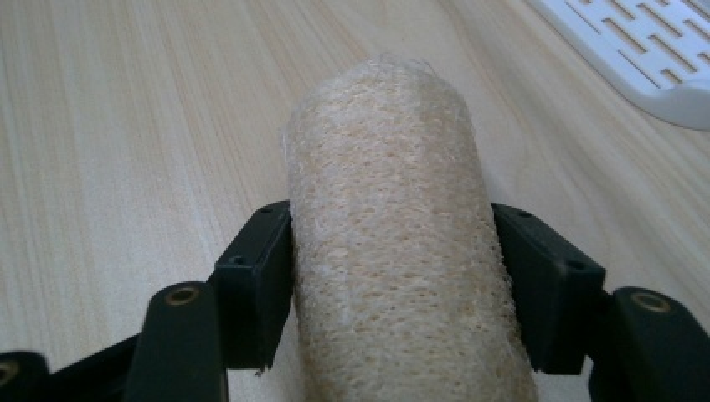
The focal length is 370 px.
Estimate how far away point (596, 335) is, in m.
0.065
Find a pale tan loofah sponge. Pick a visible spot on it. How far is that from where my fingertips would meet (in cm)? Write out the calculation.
Where the fingertips would meet: at (383, 222), depth: about 11.2 cm
Pale tan loofah sponge: at (407, 325), depth: about 6.3 cm
Forward = object depth - fingertip depth = 6.3 - 11.2 = -4.9 cm
Right of the fingertips: about 0.0 cm
Down from the fingertips: about 1.5 cm
Total distance = sqrt(forward^2 + right^2 + down^2) = sqrt((-4.9)^2 + 0.0^2 + 1.5^2) = 5.1 cm
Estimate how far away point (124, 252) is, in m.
0.118
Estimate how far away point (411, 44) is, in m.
0.151
